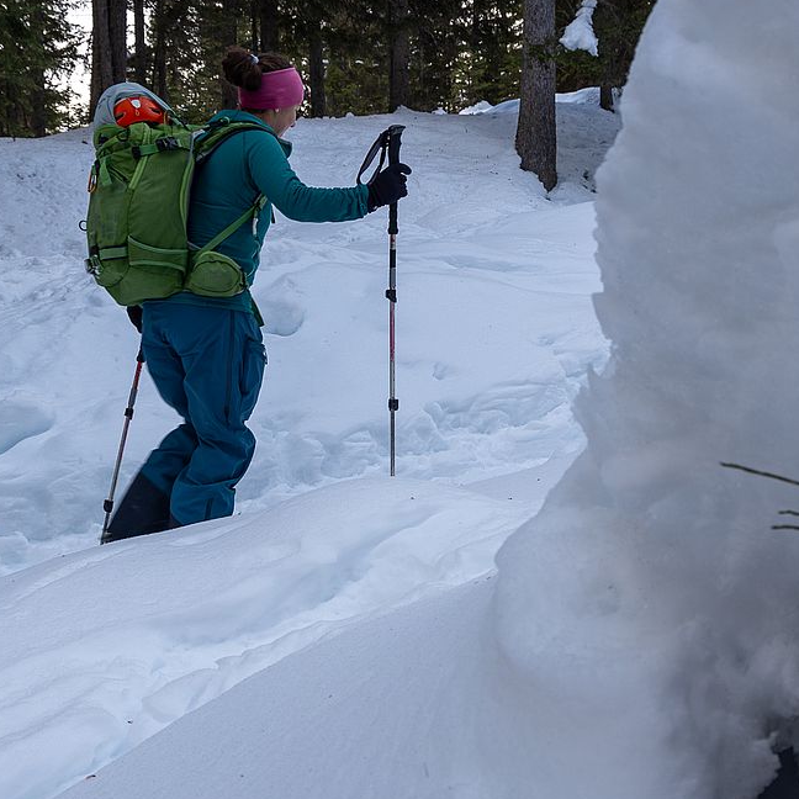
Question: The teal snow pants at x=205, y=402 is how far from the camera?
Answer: Around 3.58 m.

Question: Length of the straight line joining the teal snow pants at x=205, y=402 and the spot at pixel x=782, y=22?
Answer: Around 2.55 m.

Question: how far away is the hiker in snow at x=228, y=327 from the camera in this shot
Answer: Roughly 3.55 m.

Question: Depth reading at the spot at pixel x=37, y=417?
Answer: That's 4.55 m.

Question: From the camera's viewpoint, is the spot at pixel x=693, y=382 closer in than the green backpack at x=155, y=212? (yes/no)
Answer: Yes.

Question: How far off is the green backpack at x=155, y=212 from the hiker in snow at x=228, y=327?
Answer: Roughly 0.42 m in a straight line.

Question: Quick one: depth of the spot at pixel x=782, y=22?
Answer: I'd say 1.49 m.

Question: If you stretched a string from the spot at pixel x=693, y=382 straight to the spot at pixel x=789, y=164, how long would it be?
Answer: My estimate is 0.33 m.

